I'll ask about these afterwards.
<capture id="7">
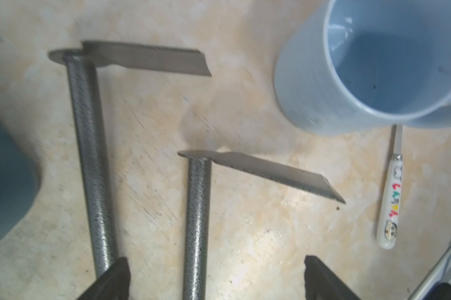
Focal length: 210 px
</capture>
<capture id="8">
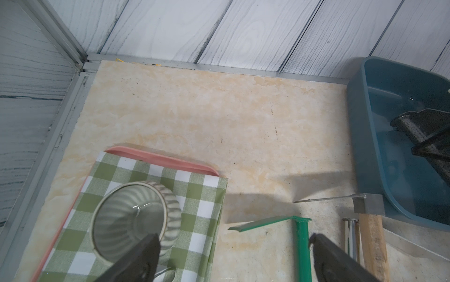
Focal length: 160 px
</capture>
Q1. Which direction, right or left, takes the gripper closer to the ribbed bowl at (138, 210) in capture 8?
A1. left

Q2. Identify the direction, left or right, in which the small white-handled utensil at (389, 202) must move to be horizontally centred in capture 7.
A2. left

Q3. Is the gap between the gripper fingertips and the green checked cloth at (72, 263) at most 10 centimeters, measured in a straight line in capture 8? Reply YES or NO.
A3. NO

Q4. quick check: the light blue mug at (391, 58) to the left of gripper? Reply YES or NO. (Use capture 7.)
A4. NO

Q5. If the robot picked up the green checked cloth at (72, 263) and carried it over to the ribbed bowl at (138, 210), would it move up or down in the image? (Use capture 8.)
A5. up

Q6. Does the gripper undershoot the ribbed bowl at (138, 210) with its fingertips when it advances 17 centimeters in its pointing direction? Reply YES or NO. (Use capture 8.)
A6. NO

